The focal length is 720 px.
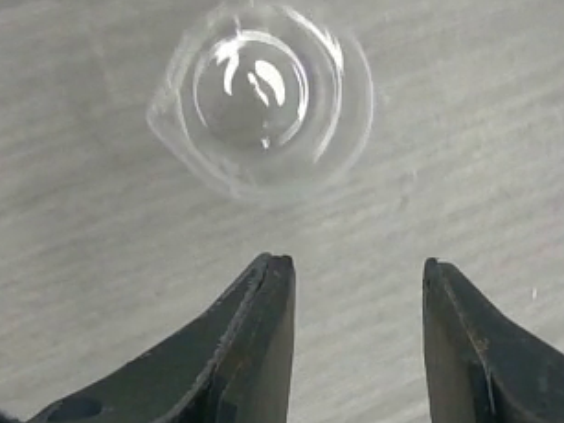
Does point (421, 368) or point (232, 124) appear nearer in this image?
point (232, 124)

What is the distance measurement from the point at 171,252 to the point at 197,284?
15 mm

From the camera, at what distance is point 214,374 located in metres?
0.088

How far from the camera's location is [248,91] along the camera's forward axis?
0.265 m

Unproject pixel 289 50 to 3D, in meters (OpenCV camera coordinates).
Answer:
(0.003, -0.059, 0.265)

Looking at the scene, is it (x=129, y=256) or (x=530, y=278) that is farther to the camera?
(x=530, y=278)

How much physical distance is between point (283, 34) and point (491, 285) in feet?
0.434

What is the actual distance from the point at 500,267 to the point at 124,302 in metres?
0.149

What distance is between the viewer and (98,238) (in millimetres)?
268

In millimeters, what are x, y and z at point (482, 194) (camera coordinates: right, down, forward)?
(81, -7, 285)

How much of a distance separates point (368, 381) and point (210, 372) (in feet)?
0.706

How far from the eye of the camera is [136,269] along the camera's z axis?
27.2 centimetres

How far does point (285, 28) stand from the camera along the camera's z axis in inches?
10.36

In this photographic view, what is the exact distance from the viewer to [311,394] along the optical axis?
29.1 centimetres

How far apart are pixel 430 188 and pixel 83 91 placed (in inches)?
5.25

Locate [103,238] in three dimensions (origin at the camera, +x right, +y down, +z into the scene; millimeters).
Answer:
(-63, 9, 269)

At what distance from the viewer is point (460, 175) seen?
283mm

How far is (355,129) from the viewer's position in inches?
10.77

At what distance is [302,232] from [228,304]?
0.163 metres

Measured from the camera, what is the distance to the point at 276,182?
0.274 metres
